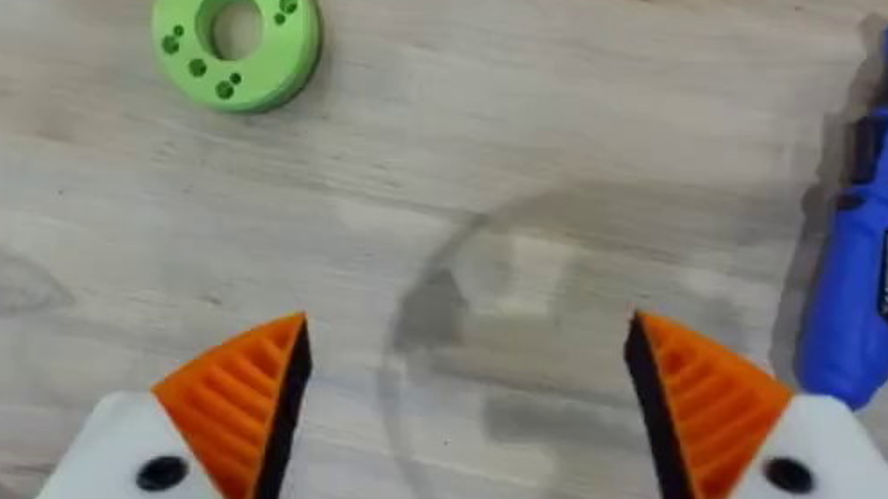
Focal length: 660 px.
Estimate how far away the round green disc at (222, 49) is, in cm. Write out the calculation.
Physical size ≈ 8.9 cm
Edges: (156, 49), (319, 49)
Size in the image = 319 - 156 = 163 px
Depth = focal length * physical size / size in the image = 660 * 8.9 / 163 = 36.0 cm
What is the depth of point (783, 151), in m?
0.362
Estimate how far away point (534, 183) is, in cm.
37.2
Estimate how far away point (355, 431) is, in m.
0.394
